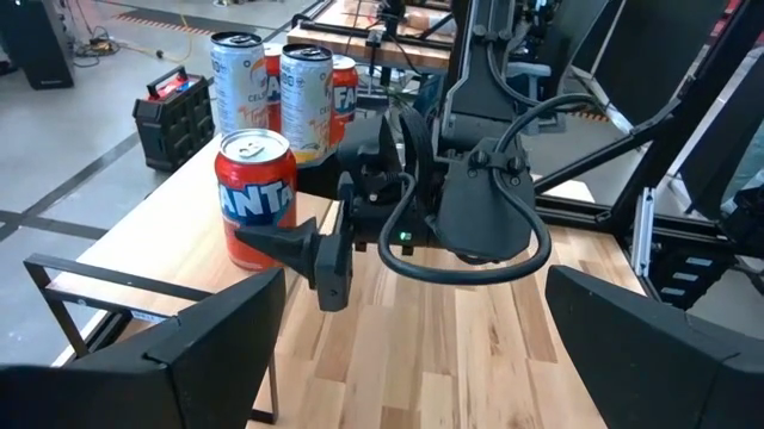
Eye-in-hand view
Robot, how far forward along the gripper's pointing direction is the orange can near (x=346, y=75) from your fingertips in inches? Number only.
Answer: 16.8
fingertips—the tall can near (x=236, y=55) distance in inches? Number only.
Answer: 15.2
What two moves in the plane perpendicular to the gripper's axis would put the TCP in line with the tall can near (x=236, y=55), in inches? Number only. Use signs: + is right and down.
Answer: [-6.5, -3.1]
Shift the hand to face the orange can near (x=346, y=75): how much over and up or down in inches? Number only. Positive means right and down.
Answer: [-2.3, -2.3]
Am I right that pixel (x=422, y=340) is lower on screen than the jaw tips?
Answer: yes
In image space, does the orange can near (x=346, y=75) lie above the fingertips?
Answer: yes
